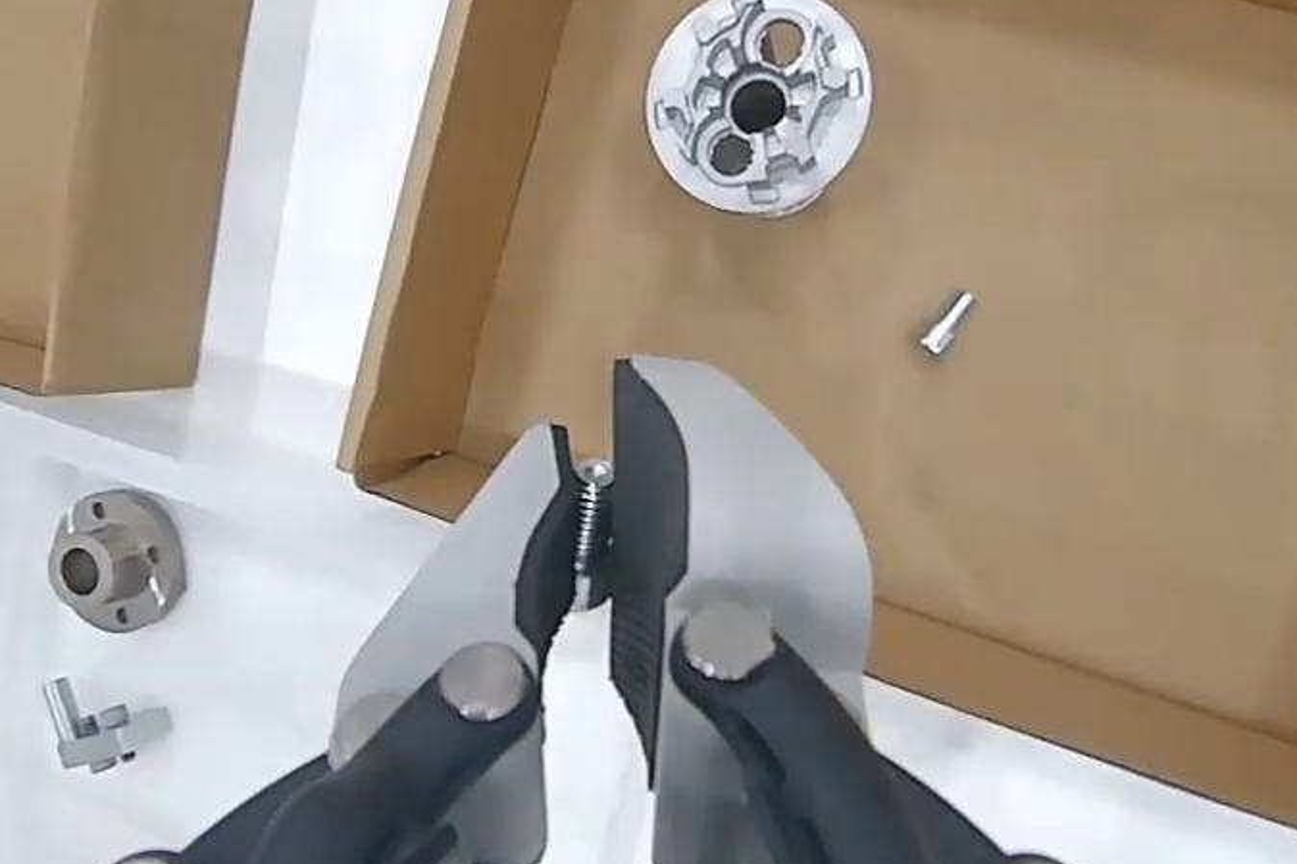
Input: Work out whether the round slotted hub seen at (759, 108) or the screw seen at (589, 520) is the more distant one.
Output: round slotted hub
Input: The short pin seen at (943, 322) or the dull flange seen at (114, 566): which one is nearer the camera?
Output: short pin
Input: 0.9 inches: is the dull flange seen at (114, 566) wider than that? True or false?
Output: true
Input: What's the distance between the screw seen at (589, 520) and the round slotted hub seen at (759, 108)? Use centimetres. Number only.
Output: 16.5
